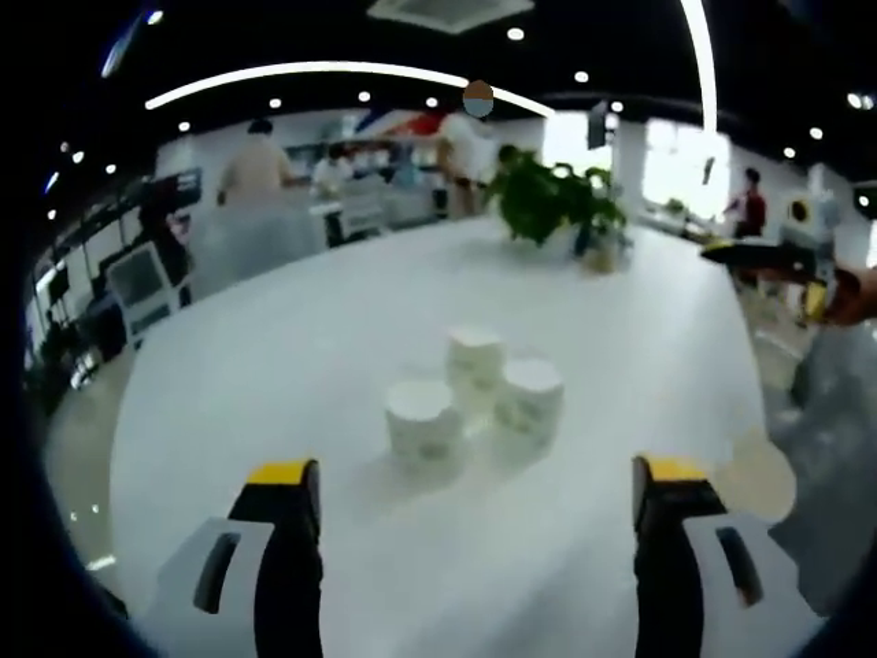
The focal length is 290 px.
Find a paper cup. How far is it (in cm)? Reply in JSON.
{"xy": [425, 424], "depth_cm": 18.4}
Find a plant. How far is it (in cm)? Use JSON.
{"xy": [543, 198], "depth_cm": 59.6}
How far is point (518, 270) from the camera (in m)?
0.675
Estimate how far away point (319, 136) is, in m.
3.481
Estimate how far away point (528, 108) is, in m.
4.536
